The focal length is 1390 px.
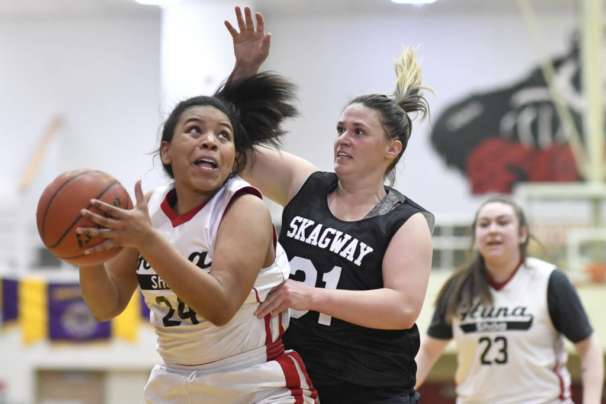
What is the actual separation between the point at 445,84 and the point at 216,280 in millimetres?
18797

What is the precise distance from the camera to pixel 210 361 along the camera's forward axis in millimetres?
4152

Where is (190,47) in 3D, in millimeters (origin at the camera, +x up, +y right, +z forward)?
(2047, -1481, 18328)

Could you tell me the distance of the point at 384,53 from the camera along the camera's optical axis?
2231 centimetres

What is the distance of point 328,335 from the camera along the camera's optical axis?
487 centimetres

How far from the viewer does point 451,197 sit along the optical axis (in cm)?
2189

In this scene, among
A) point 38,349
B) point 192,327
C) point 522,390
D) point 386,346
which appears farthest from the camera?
point 38,349

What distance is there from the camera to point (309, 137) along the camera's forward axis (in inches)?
869

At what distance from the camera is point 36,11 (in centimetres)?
2309

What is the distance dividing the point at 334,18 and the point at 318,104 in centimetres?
150

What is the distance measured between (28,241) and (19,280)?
14.6 feet

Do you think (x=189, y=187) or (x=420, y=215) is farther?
(x=420, y=215)

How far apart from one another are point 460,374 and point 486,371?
14.6 inches

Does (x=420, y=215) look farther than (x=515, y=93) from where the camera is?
No

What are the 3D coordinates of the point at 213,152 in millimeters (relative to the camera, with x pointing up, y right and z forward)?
(143, -259, 4035)

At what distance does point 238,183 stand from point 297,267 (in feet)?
3.01

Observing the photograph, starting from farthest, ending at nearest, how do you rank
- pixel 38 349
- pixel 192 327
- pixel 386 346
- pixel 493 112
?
pixel 493 112, pixel 38 349, pixel 386 346, pixel 192 327

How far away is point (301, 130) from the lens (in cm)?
2219

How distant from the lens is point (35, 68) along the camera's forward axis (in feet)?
76.1

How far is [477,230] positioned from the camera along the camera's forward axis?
7594 millimetres

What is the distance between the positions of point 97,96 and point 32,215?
2629 mm

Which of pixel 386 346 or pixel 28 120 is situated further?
pixel 28 120

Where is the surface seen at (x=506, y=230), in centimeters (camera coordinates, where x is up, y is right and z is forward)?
(-16, 109, 745)
